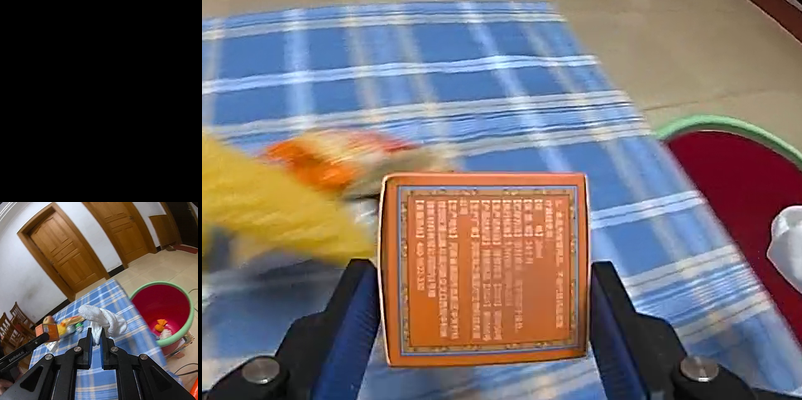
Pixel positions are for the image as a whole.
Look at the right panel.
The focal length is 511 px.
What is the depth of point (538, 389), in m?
0.213
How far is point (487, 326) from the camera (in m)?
0.105
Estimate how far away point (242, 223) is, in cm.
15.1
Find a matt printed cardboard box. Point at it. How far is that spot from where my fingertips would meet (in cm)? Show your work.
Where the fingertips would meet: pixel (486, 275), depth ≈ 13.1 cm
Matt printed cardboard box: pixel (485, 269), depth ≈ 10.7 cm
Forward = object depth - fingertip depth = 10.7 - 13.1 = -2.4 cm
Right of the fingertips ≈ 0.0 cm
Down from the fingertips ≈ -0.8 cm
Distance = sqrt(forward^2 + right^2 + down^2) = sqrt((-2.4)^2 + 0.0^2 + (-0.8)^2) = 2.5 cm
